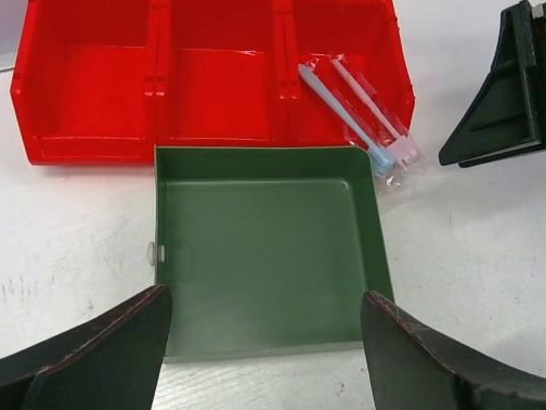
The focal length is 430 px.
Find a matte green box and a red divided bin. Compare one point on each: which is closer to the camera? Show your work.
Matte green box: at (270, 242), depth ≈ 42.1 cm
Red divided bin: at (130, 68), depth ≈ 46.6 cm
Comparison: 42.1 < 46.6
Answer: matte green box
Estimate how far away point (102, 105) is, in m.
0.448
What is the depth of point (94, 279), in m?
0.391
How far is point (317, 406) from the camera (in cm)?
37.4
